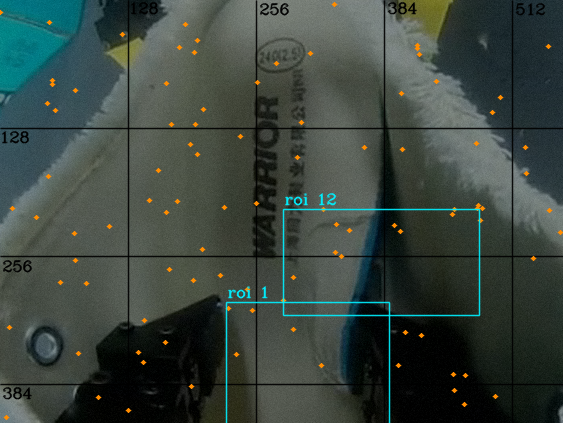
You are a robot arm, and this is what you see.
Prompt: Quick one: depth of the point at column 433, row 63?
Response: Seen from the camera, the point at column 433, row 63 lies at a depth of 9.7 centimetres.

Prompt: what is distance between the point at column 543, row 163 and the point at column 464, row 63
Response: The real-world distance between the point at column 543, row 163 and the point at column 464, row 63 is approximately 4.4 centimetres.

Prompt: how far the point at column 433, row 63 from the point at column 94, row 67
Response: The distance from the point at column 433, row 63 to the point at column 94, row 67 is 19.2 centimetres.

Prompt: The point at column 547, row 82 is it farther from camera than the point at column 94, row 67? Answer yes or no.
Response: No.

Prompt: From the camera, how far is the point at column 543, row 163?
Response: The camera is separated from the point at column 543, row 163 by 8.7 centimetres.

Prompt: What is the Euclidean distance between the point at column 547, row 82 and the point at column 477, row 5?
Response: The 3D distance between the point at column 547, row 82 and the point at column 477, row 5 comes to 3.7 centimetres.

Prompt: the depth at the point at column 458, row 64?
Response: The point at column 458, row 64 lies at roughly 9.6 centimetres from the camera.

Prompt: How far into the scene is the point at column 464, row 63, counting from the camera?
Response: The distance from the camera to the point at column 464, row 63 comes out to 9.5 centimetres.

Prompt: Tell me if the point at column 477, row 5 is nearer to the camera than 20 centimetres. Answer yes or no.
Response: Yes.

